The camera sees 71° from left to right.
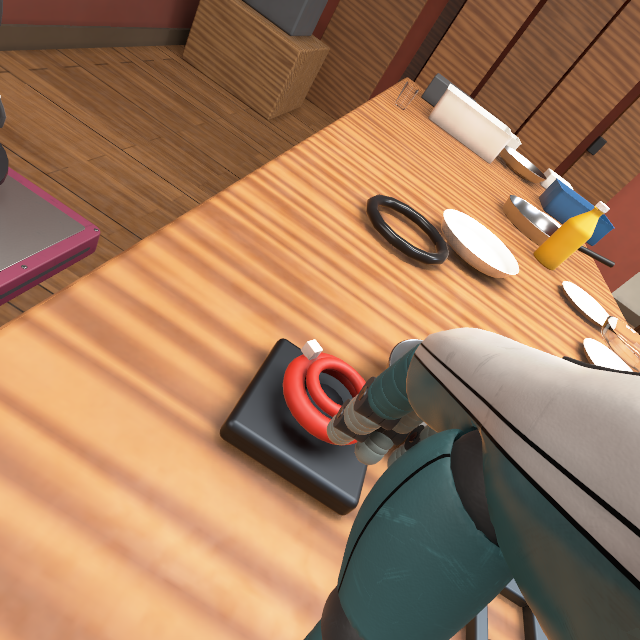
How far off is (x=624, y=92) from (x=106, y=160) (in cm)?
420.5

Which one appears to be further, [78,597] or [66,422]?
[66,422]

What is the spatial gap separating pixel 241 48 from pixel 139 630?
3.705 metres

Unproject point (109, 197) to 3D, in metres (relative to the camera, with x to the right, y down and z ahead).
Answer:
(-0.901, -0.524, 1.922)

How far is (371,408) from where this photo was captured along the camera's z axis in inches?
6.72

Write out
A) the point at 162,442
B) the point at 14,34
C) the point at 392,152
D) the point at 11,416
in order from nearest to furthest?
1. the point at 11,416
2. the point at 162,442
3. the point at 392,152
4. the point at 14,34

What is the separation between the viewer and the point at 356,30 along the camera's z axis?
3984 millimetres

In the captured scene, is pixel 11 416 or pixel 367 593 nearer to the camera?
pixel 367 593

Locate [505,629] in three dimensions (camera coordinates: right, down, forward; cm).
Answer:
(17.3, 28.9, 41.9)

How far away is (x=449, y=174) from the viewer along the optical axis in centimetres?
150.9

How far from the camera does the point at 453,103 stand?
1.937 meters

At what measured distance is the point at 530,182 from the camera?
229.3 centimetres

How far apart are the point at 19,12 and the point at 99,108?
54.8 cm

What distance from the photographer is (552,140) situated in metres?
4.196

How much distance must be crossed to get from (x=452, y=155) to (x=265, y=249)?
1364 mm

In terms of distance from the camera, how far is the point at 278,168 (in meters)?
0.842

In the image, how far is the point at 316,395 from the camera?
393 millimetres

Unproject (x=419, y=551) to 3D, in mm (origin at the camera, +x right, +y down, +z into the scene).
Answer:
(18, 42, 82)

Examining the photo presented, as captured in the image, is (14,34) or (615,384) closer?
(615,384)

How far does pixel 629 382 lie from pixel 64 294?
452 millimetres

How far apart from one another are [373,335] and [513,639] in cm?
36.5

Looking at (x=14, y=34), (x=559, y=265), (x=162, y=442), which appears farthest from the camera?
(x=14, y=34)

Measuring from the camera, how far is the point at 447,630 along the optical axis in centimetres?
8.5
